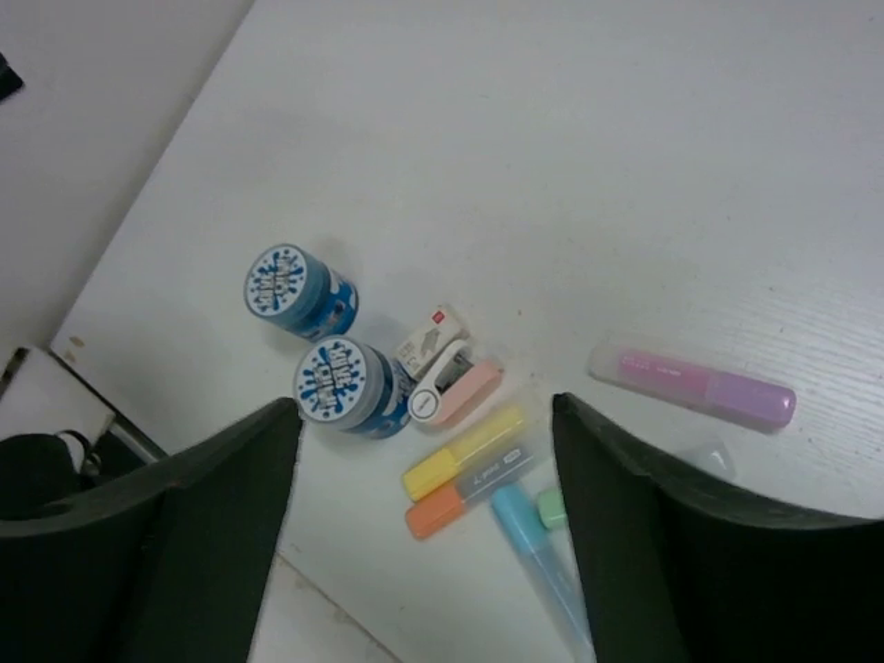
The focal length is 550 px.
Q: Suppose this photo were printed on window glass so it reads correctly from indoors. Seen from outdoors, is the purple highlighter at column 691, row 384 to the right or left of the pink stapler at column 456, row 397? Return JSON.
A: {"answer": "left"}
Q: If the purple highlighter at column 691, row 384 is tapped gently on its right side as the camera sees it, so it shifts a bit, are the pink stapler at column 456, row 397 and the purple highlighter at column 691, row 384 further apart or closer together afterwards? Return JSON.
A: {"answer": "closer together"}
